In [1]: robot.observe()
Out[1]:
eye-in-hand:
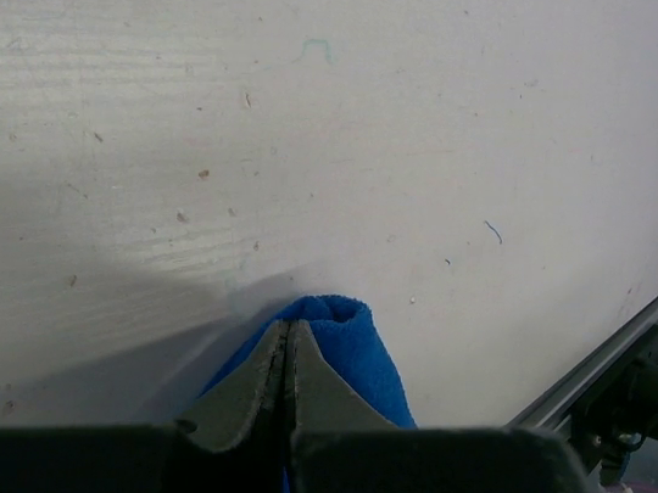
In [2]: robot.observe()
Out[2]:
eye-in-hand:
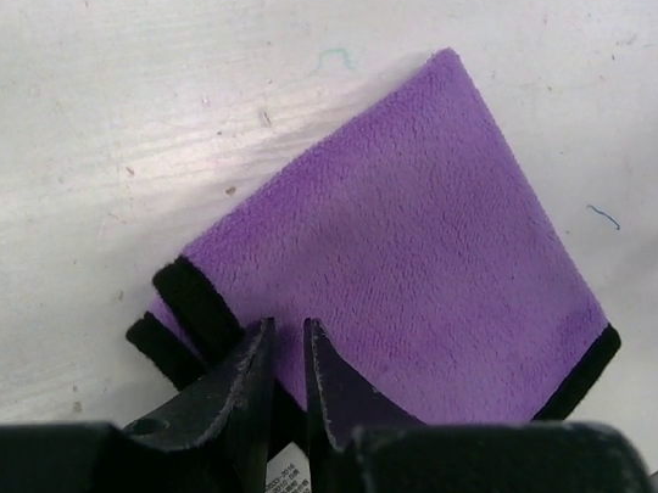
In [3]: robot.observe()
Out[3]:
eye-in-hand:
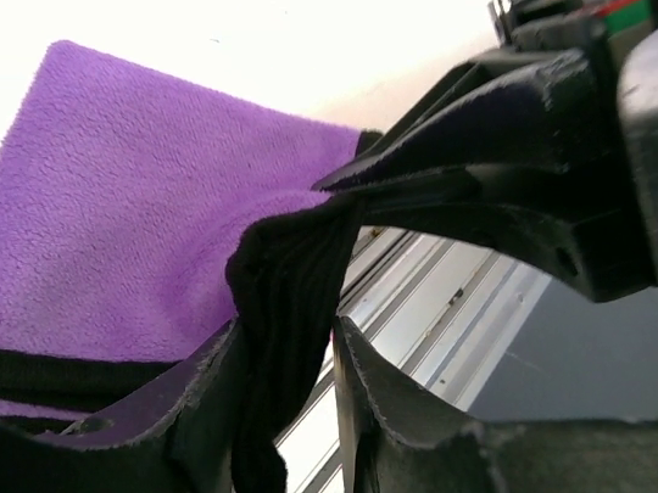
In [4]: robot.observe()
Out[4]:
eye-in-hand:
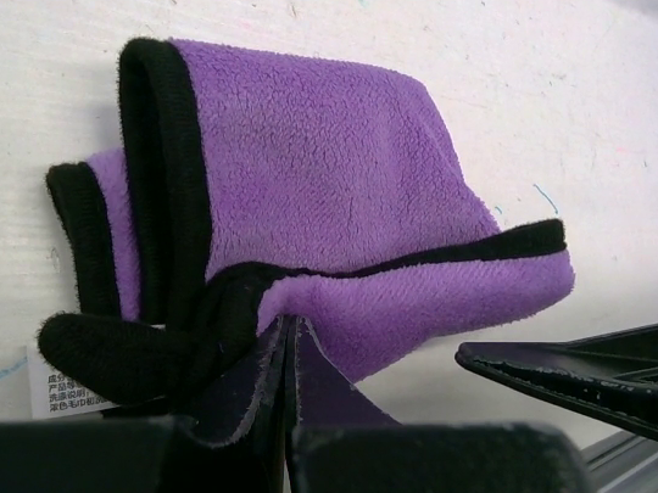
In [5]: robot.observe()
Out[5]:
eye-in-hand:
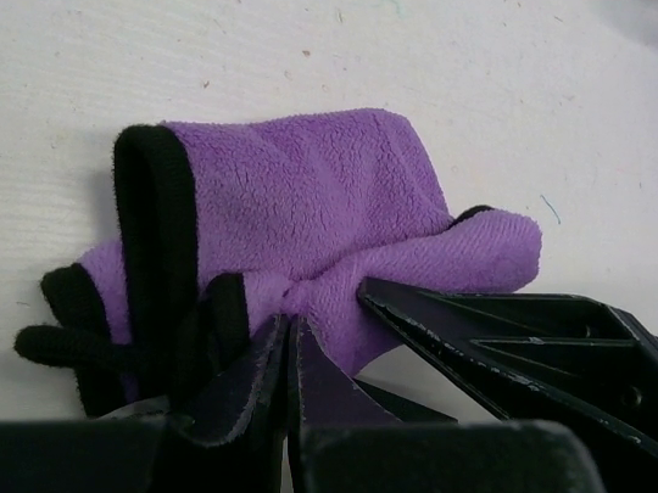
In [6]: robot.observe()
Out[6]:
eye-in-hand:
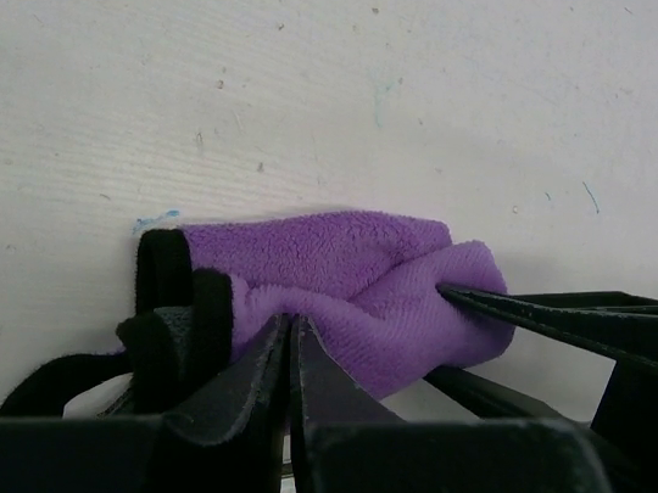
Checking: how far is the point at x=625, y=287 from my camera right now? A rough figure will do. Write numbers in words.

Thirty-one centimetres.

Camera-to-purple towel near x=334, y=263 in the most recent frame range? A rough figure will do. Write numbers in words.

Seventeen centimetres.

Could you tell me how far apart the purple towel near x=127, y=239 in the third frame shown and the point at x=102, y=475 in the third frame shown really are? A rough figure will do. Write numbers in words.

Fourteen centimetres.

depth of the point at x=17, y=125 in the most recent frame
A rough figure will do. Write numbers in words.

Thirteen centimetres.

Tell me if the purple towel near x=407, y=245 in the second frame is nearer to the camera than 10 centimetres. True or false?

False.

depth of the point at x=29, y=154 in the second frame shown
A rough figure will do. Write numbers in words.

Fourteen centimetres.

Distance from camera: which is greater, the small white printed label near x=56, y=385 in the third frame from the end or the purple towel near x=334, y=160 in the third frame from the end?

The purple towel.

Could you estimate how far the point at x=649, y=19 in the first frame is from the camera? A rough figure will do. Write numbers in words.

Thirty-eight centimetres.

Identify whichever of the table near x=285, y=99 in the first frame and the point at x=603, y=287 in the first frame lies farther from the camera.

The point at x=603, y=287 in the first frame.

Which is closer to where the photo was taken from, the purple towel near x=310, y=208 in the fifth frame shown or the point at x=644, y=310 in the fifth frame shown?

The purple towel near x=310, y=208 in the fifth frame shown.

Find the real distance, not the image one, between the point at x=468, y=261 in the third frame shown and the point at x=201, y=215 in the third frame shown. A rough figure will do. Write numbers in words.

Seventeen centimetres.

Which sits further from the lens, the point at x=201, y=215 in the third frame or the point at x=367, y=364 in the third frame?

The point at x=201, y=215 in the third frame.

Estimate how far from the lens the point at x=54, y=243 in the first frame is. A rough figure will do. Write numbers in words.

Twelve centimetres.

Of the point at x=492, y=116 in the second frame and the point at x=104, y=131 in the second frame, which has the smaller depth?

The point at x=104, y=131 in the second frame.

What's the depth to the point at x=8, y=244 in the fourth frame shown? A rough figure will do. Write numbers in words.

Twelve centimetres.

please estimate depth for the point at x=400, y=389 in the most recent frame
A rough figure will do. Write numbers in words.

Sixteen centimetres.

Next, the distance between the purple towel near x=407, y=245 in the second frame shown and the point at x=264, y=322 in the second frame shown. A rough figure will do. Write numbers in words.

Seven centimetres.

